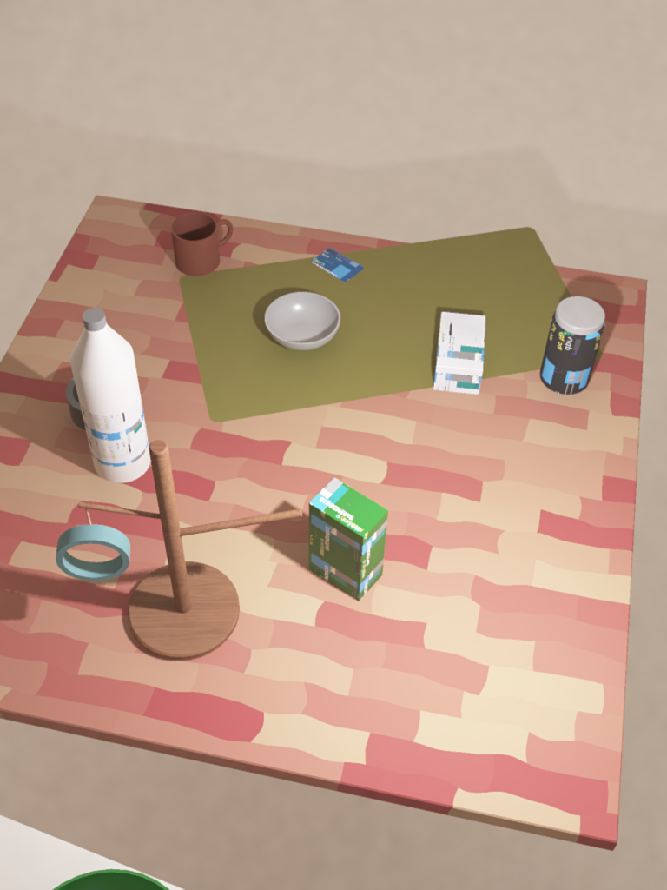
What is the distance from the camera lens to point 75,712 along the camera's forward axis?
1.48m

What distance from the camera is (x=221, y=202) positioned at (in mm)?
3590

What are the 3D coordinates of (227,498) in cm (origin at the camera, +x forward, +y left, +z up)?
(171.0, 16.1, -8.2)

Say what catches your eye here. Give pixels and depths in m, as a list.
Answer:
- box [346, 538]: 1.503 m

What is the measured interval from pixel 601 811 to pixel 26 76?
3.49 m

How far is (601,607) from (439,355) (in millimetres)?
491

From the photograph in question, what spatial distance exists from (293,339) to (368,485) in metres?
0.34

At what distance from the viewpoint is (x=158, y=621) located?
1.55 metres

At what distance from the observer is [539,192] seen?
3655 millimetres

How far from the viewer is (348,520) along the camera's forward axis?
1491mm

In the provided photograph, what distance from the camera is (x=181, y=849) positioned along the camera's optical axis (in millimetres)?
2254

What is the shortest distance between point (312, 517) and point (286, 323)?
52.7 cm

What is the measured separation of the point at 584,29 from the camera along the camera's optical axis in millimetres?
4314

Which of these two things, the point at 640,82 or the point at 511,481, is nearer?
the point at 511,481

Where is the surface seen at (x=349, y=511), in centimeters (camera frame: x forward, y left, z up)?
(150.0, -2.2, -8.9)

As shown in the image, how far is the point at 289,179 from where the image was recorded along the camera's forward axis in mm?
3676

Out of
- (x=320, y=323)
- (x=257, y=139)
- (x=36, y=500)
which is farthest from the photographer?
(x=257, y=139)

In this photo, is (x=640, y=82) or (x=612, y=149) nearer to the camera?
(x=612, y=149)
